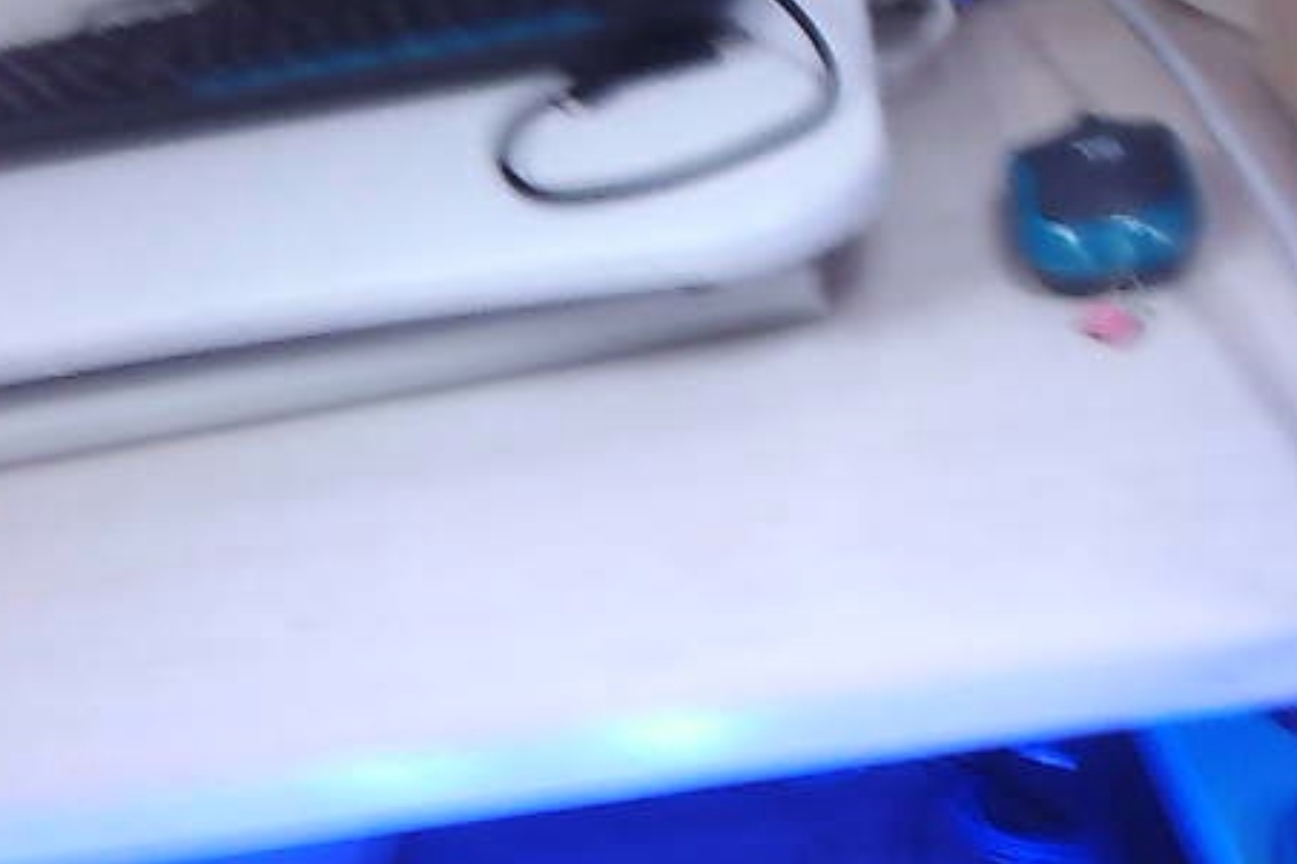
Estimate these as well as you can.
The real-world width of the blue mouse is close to 5.5cm.
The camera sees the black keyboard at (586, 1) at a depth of 50.1cm.
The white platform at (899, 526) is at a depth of 34.0cm.
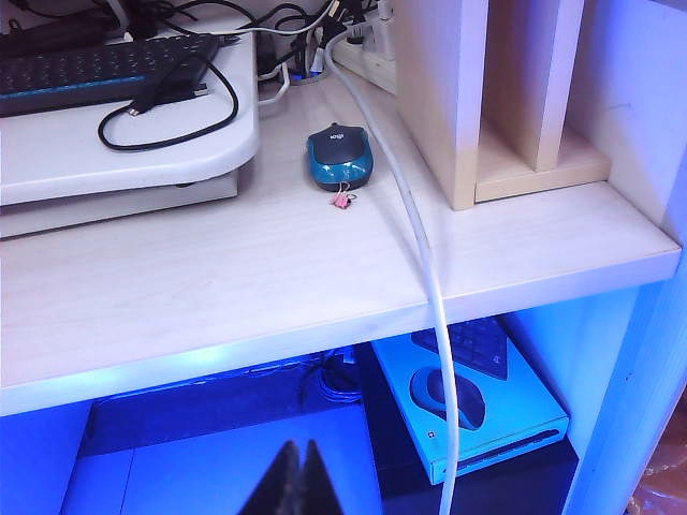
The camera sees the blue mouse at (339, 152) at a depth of 40.5cm.
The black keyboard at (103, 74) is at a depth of 47.5cm.
